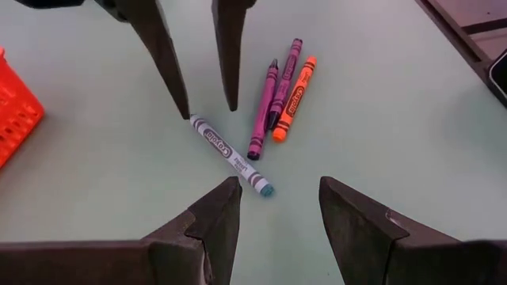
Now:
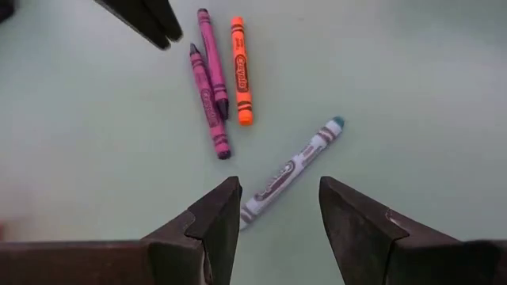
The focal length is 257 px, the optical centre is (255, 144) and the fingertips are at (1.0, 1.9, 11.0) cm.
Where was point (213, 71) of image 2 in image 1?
[281, 87]
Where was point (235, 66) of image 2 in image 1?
[293, 94]
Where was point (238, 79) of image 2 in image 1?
[291, 104]
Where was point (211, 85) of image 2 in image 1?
[273, 97]
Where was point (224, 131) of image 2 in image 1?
[263, 137]
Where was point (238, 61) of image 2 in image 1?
[298, 90]
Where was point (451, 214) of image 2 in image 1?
out of view
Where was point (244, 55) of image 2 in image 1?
[304, 88]
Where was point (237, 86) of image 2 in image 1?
[287, 109]
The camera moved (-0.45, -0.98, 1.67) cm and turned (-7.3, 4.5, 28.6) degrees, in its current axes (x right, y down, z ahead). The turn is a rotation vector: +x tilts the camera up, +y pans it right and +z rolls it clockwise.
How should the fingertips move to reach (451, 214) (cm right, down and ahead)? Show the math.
Same point in image 1: out of view, so can't triangulate
Depth by eye ≈ 11.7 cm
Right of the camera ≈ 9.1 cm
Down from the camera ≈ 3.2 cm
Offset = (right, down, depth) - fingertips = (9.1, 3.2, 11.7) - (1.0, 1.9, 11.0) = (8.1, 1.3, 0.7) cm
Between the fingers? no
